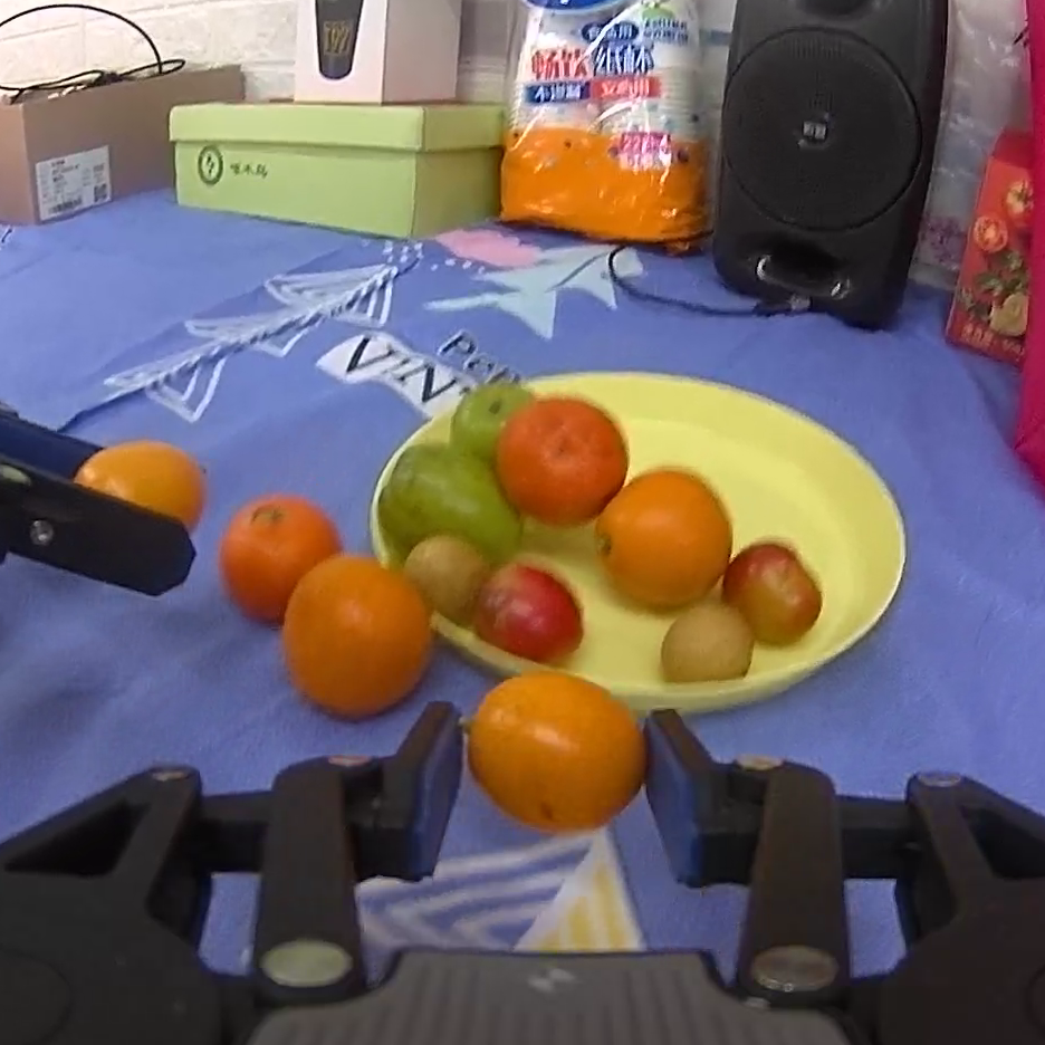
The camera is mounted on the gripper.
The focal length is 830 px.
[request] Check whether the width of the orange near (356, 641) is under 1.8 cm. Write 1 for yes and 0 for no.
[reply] 0
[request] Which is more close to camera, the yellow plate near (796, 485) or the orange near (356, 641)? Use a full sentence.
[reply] Of the yellow plate near (796, 485) and the orange near (356, 641), the shallower in depth is the orange.
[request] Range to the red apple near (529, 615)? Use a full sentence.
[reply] Seen from the camera, the red apple near (529, 615) lies at a depth of 22.6 cm.
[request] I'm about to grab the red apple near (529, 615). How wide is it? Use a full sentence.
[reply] The breadth of the red apple near (529, 615) is about 3.1 cm.
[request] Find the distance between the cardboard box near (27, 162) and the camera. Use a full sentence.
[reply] From the lens, the cardboard box near (27, 162) is about 60.2 cm away.
